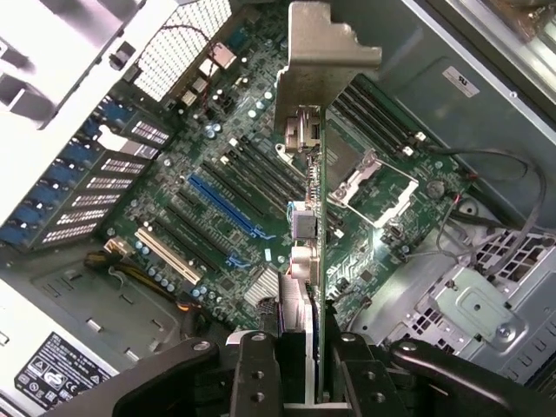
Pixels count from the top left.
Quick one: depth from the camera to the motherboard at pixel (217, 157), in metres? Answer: That's 0.375m.
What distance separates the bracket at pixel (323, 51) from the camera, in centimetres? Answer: About 9.0cm from the camera.
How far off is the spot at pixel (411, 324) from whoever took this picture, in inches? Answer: It's about 15.7in away.
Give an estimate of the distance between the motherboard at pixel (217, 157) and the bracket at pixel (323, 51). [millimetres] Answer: Approximately 296mm.
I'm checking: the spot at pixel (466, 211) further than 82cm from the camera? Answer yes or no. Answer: No.
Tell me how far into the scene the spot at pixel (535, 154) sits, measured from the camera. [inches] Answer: The depth is 10.9in.
